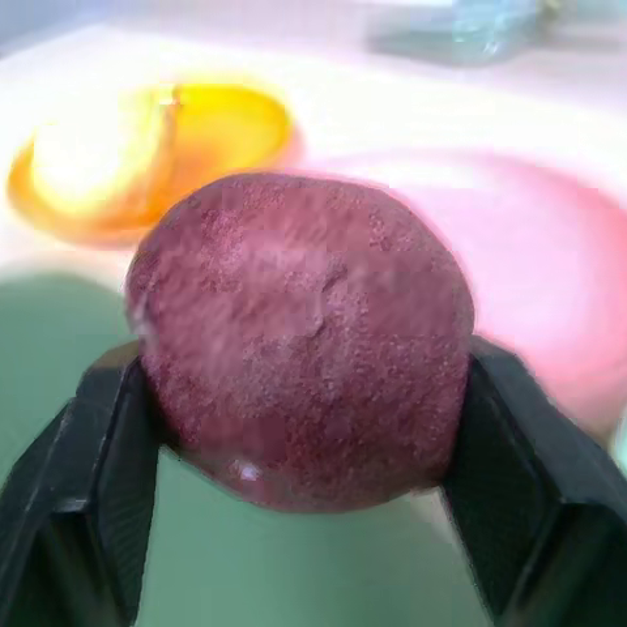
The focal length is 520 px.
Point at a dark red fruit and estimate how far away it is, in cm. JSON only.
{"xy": [299, 310], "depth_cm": 7.0}
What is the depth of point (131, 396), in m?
0.07
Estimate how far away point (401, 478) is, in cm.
7.4
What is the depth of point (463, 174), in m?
0.28
